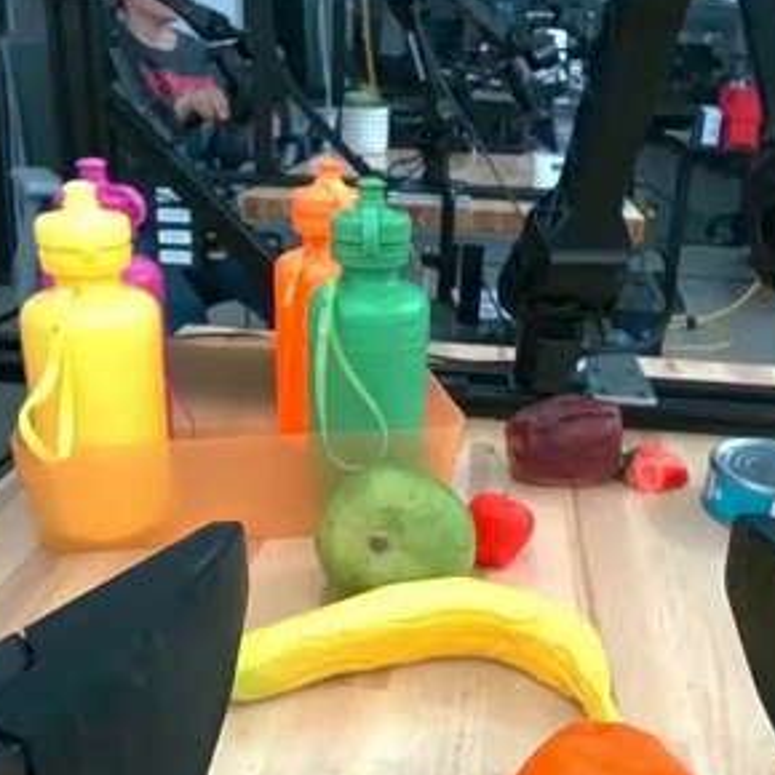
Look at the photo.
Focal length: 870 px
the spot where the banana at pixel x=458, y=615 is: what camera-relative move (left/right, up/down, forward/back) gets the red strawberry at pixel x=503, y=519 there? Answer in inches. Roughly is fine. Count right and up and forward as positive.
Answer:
[-1, -1, -4]
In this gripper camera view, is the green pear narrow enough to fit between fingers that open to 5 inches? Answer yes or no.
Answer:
yes
